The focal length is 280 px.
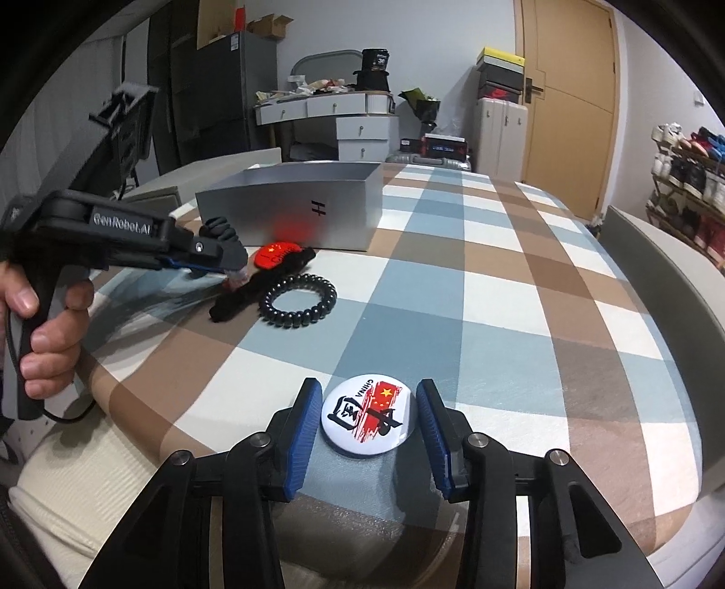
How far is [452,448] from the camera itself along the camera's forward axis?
0.235 ft

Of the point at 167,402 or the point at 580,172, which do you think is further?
the point at 580,172

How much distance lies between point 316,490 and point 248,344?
0.096 metres

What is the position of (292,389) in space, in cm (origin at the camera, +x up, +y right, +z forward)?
(-3.8, -3.9, 13.3)

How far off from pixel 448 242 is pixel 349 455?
216 millimetres

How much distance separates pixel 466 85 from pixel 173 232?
2205 millimetres

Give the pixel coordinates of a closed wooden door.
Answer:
(566, 104)

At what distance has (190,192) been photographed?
0.432m

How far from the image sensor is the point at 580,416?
111 mm

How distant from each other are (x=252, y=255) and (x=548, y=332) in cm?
25.6

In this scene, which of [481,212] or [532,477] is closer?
[532,477]

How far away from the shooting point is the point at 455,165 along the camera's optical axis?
126.8 cm

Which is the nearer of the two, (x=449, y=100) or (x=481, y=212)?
(x=481, y=212)

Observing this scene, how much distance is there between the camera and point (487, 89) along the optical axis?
1157mm

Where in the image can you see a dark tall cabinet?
[212, 94]

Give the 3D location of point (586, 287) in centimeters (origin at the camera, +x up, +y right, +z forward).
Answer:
(2.5, 20.5, 20.6)

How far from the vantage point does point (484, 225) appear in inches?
11.74

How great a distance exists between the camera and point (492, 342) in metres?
0.157

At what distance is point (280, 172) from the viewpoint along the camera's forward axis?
0.965 feet
